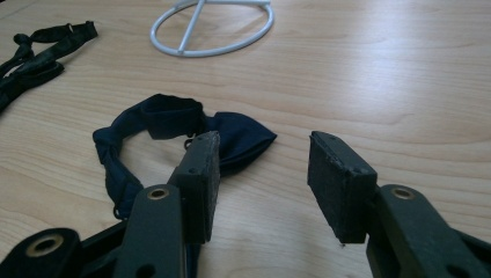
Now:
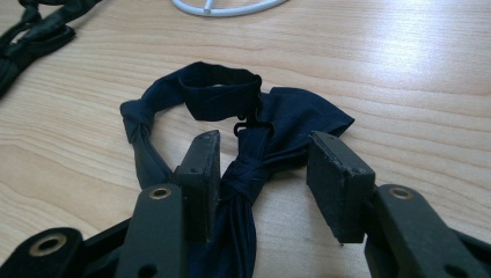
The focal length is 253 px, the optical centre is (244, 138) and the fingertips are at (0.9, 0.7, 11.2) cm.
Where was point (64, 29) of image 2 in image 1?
[54, 64]
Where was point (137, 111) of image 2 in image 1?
[107, 136]
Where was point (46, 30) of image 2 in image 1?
[37, 65]
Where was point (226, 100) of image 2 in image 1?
[175, 121]
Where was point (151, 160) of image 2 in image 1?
[122, 176]
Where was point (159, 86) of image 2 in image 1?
[126, 115]
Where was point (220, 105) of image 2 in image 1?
[171, 126]
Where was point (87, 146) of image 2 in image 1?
[67, 166]
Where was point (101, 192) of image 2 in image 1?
[78, 206]
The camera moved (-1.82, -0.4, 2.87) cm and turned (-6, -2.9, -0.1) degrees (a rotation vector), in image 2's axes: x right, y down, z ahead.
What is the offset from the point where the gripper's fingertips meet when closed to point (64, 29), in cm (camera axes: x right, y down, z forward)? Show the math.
In image 1: (54, 64)
Lens distortion: small
With the camera's turn undone = (54, 64) rotated by (6, 2.9, 0.1) degrees = (67, 37)
Disparity in y = 37 - 29 = 8 px, too small to triangulate
Depth by eye: about 21.7 cm
Right of the camera: about -15.7 cm
Down from the camera: about -9.5 cm
From the fingertips = (right, down, depth) - fingertips = (-15.7, -9.5, 21.7) - (0.9, 0.7, 11.2) = (-16.6, -10.2, 10.5) cm
Would closing now pinch that exact spot? no
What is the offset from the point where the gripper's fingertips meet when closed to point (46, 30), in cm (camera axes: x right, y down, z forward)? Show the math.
In image 1: (37, 65)
Lens distortion: small
With the camera's turn undone = (37, 65) rotated by (6, 2.9, 0.1) degrees = (51, 38)
Disparity in y = 38 - 30 = 8 px, too small to triangulate
Depth by eye: about 21.0 cm
Right of the camera: about -16.6 cm
Down from the camera: about -9.1 cm
From the fingertips = (right, down, depth) - fingertips = (-16.6, -9.1, 21.0) - (0.9, 0.7, 11.2) = (-17.5, -9.8, 9.8) cm
Would closing now pinch that exact spot? no
